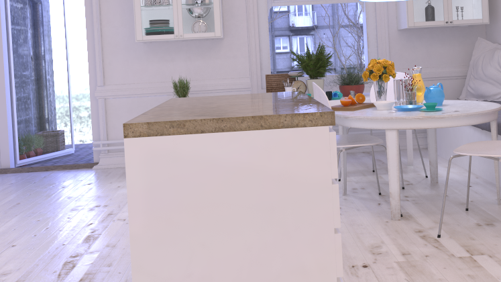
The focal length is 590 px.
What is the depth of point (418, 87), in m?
4.21
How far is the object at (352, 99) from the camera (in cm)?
424.0
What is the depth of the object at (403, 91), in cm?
427.9
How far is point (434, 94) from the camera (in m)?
4.02
